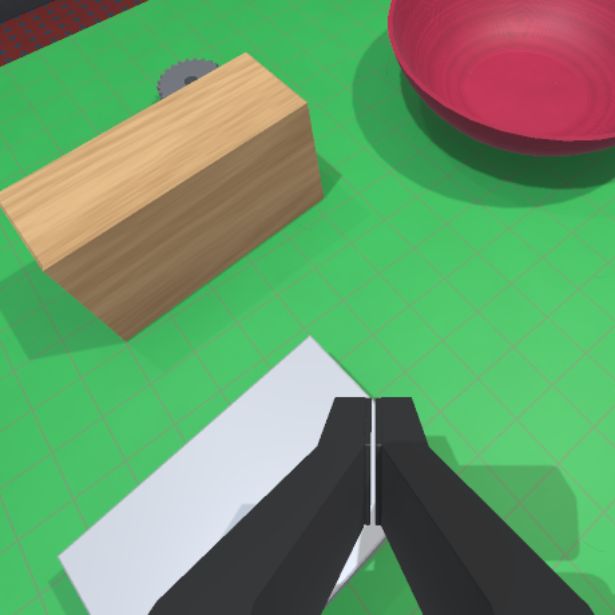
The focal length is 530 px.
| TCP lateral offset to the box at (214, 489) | 6.3 cm to the left |
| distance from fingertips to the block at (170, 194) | 15.1 cm |
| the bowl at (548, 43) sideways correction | 13.0 cm to the right |
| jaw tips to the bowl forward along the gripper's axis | 27.6 cm |
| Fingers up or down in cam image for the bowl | up |
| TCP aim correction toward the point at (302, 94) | 5.1 cm to the left, 12.4 cm up |
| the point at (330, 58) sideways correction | 3.3 cm to the left |
